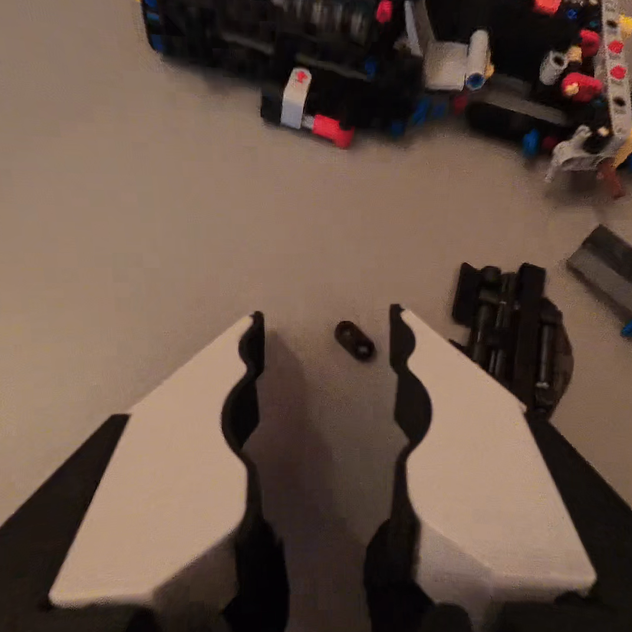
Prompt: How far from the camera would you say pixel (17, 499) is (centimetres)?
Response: about 13.3 centimetres

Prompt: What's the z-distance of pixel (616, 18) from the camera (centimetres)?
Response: about 21.1 centimetres

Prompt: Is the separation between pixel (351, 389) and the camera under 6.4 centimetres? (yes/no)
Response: no

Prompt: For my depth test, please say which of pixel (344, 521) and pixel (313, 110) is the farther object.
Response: pixel (313, 110)

